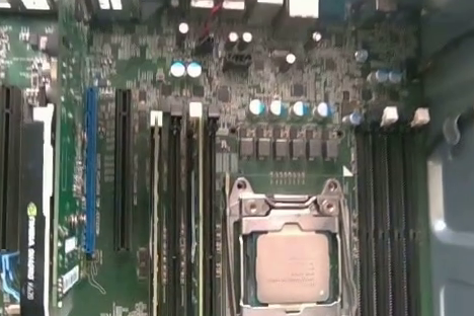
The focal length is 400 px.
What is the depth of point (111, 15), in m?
0.227
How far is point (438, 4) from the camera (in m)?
0.205
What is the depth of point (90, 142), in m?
0.223
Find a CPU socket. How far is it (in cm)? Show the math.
Position in the image: (288, 241)
Opposite edges: (229, 264), (352, 264)
Span in the image = 352 − 229 = 123 px
Actual span ≈ 7.3 cm
Depth = focal length × actual span / span in the image = 400 × 7.3 / 123 = 23.7 cm
